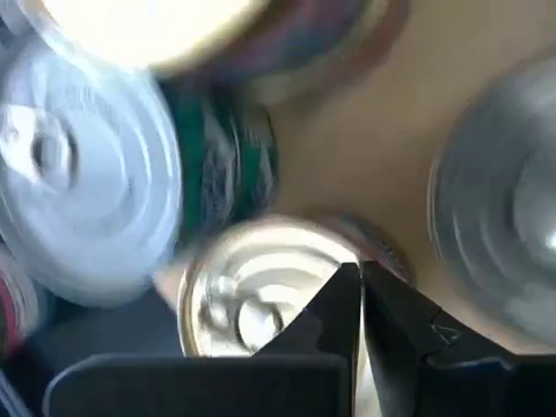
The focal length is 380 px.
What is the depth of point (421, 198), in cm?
13.8
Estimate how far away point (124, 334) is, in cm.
26.7
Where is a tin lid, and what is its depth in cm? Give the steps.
Pixel: (74, 137)
Endpoints: (57, 53), (108, 305)
Apparent size = sqrt((108 - 57)**2 + (305 - 53)**2) = 257 px
Real size ~ 7.6 cm
Depth = focal length * real size / apparent size = 380 * 7.6 / 257 = 11.2 cm
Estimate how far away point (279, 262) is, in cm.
12.0
